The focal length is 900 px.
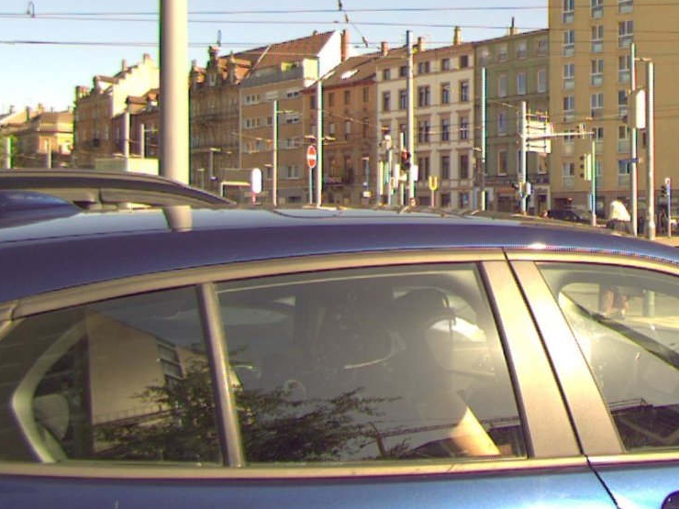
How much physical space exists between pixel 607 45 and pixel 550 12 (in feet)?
22.4

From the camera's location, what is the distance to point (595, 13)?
232 feet

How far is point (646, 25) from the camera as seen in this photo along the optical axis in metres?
67.0

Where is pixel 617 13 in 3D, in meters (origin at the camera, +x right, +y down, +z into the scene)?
(22.37, -18.55, 69.11)

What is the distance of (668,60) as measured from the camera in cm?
6550

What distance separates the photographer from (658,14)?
6595cm

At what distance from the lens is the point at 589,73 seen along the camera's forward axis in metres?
72.3

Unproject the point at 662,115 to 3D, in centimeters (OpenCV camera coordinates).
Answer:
(2486, -1023, 6620)

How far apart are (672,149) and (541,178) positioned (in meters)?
13.5

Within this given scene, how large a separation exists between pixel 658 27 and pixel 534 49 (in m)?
13.0

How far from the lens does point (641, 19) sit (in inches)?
2649

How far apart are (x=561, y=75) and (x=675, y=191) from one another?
15.1 metres

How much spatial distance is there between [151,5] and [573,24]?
6922 cm

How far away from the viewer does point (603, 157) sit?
2784 inches

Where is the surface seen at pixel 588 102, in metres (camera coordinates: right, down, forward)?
(20.67, -12.07, 72.06)

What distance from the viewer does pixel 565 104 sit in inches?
2911

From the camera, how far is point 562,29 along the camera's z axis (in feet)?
241
